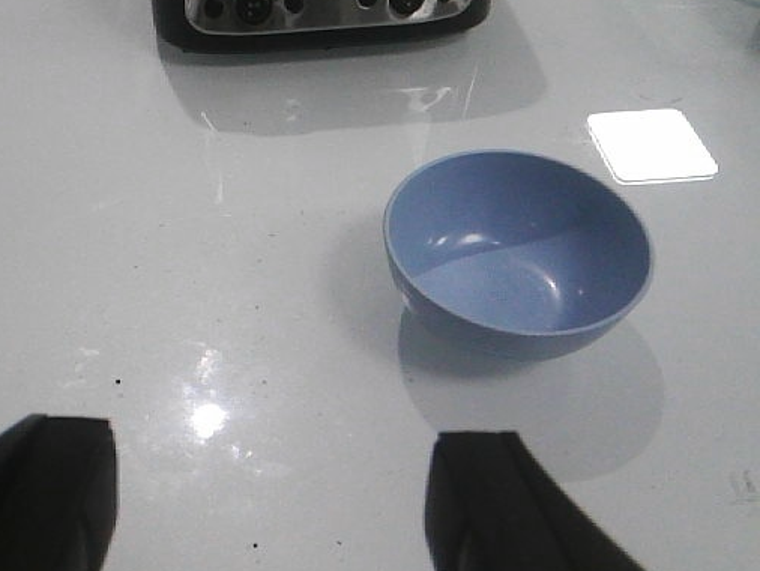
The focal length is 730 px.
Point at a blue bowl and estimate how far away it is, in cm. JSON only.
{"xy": [521, 259], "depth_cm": 43.4}
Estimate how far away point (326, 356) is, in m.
0.400
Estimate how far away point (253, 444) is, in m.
0.367
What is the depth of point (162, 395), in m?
0.386
